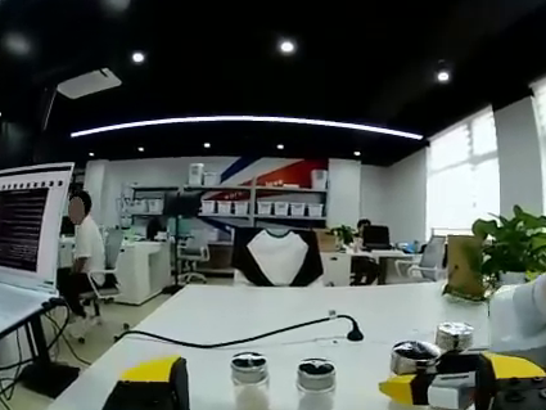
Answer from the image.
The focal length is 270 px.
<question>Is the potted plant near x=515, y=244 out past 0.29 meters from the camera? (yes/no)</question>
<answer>Yes</answer>
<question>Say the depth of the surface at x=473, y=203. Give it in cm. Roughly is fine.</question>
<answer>Somewhere near 273 centimeters.</answer>
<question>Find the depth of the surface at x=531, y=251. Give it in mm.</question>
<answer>551 millimeters from the camera.</answer>
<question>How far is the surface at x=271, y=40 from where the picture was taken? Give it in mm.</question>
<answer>The depth is 2473 millimeters.</answer>
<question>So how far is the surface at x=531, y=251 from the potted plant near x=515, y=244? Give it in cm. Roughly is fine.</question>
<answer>I'd say 6 centimeters.</answer>
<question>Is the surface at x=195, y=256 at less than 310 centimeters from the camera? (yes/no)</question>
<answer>No</answer>
